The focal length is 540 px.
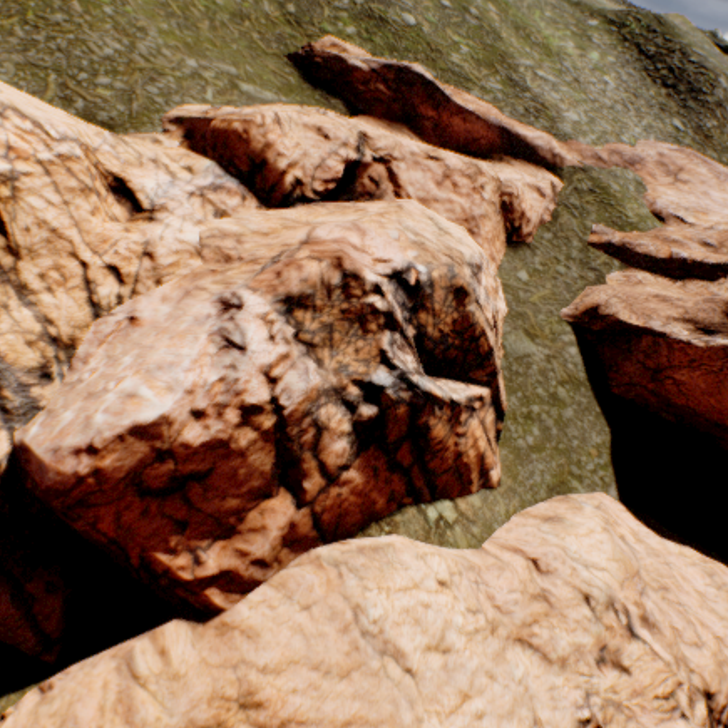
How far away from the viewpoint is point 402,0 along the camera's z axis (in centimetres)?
3797

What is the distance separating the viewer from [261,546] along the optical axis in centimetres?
1456

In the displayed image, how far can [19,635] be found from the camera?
1375 cm

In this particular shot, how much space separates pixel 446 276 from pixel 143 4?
22962mm

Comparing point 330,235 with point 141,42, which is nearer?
point 330,235

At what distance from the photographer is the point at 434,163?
26.1 meters

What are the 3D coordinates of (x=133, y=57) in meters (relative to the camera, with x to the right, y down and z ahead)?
(-10.63, -14.26, 24.82)

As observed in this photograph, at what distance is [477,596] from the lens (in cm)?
1603

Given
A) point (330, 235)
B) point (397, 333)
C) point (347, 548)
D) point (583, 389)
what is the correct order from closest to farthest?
point (347, 548), point (397, 333), point (330, 235), point (583, 389)

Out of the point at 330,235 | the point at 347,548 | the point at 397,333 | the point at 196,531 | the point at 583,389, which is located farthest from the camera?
the point at 583,389

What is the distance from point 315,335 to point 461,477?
23.8 ft

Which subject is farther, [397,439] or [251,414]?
[397,439]

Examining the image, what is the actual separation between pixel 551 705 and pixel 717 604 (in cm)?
847

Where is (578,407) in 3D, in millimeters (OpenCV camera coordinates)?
(9831, 1946, 23898)

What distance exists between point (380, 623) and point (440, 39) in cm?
3883

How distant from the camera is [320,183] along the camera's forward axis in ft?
76.6

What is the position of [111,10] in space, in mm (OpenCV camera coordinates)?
(-12144, -17143, 25820)

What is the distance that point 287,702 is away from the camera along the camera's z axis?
1291 cm

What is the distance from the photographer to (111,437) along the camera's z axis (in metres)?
12.8

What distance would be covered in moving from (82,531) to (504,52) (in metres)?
42.6

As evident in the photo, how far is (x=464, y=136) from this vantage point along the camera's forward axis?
1203 inches

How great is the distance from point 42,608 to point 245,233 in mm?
12771
